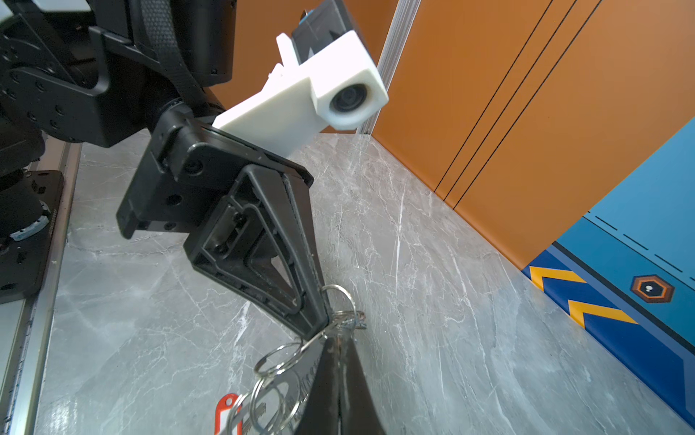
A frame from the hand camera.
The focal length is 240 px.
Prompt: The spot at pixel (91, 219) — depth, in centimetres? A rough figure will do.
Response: 32 cm.

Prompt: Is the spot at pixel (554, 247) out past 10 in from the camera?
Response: Yes.

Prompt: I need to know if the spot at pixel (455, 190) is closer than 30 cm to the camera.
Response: No.

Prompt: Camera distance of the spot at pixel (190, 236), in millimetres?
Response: 137 mm.

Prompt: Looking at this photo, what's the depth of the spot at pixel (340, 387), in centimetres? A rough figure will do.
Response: 7 cm.

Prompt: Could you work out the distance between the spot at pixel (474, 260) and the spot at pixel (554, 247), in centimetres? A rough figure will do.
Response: 17 cm.

